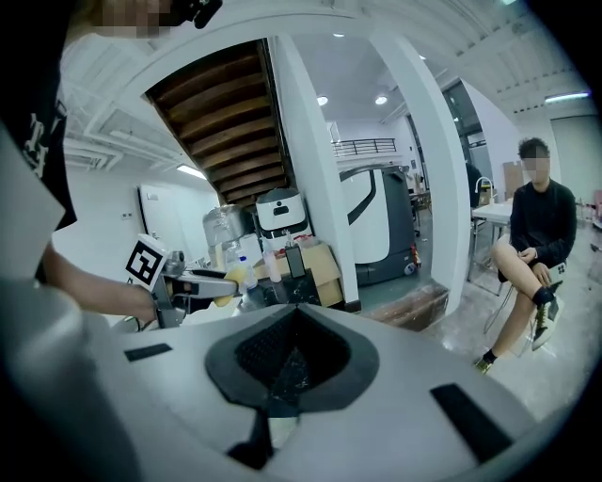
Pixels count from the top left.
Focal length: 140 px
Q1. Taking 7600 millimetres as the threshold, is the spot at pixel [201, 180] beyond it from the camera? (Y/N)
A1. N

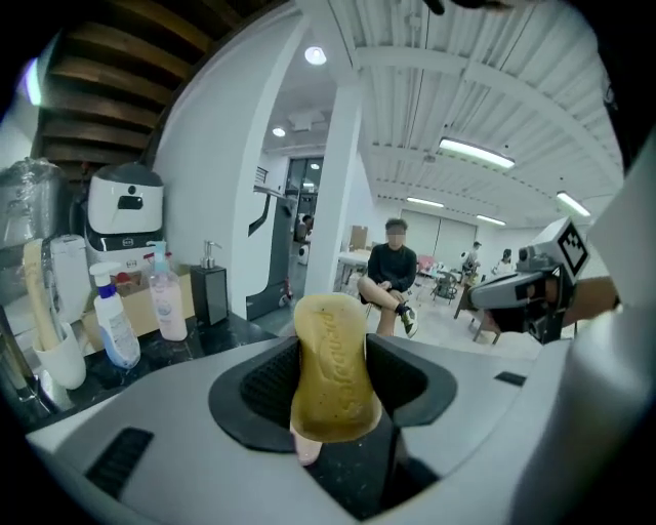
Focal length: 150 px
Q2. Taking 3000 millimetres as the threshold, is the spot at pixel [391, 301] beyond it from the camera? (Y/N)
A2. N

